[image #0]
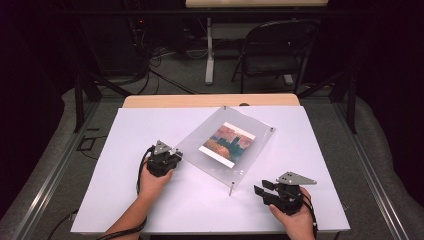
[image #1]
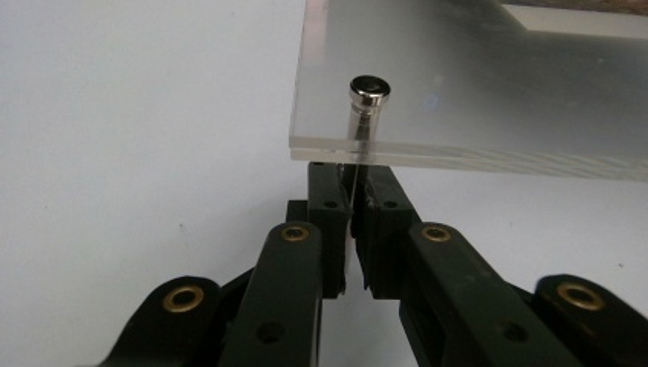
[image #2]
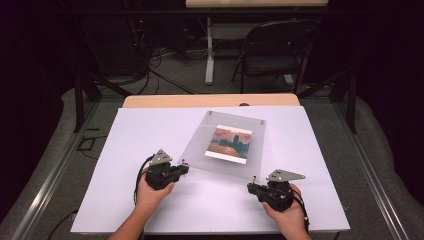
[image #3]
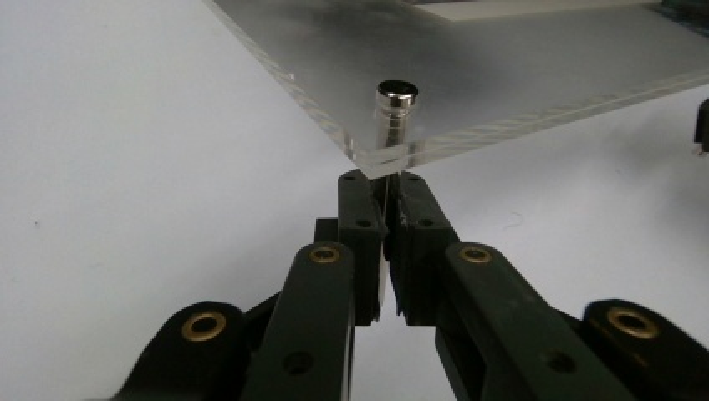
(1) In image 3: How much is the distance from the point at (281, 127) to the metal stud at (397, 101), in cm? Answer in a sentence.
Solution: A straight line from the point at (281, 127) to the metal stud at (397, 101) would be 12.4 cm long.
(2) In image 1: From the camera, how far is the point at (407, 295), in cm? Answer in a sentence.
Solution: The distance between the lens and the point at (407, 295) is 7.8 cm.
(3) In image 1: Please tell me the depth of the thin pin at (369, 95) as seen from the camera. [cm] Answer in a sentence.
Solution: The camera sees the thin pin at (369, 95) at a depth of 8.4 cm.
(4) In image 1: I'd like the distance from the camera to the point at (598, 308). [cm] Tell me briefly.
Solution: The camera depth at the point at (598, 308) is 5.5 cm.
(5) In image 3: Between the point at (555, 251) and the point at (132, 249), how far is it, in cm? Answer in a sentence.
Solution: The 3D distance between the point at (132, 249) and the point at (555, 251) comes to 19.7 cm.
